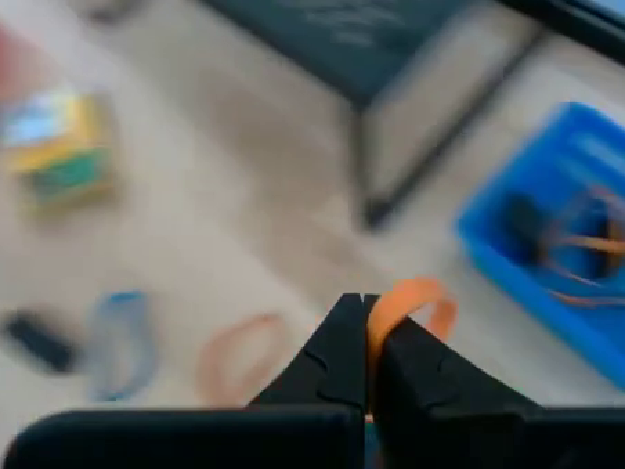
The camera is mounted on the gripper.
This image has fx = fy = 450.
distance from the surface at 25,363 to the surface at 250,227?

18cm

I need the actual distance from the surface at 114,143 to the surface at 119,336, not the on-screen one.

16cm

Estimate depth: the surface at 407,381.

7cm

Need to know how much deeper the surface at 114,143 is than the surface at 25,363.

6cm

how far away is the surface at 250,227 from the camera in this shot

32cm

How far back from the lens is the surface at 53,199?

34cm

Can you tell how far the surface at 119,336 is from the camera?

30cm

How far would I have to move to get from the surface at 596,266 to the surface at 407,381 in a straight line?

26cm

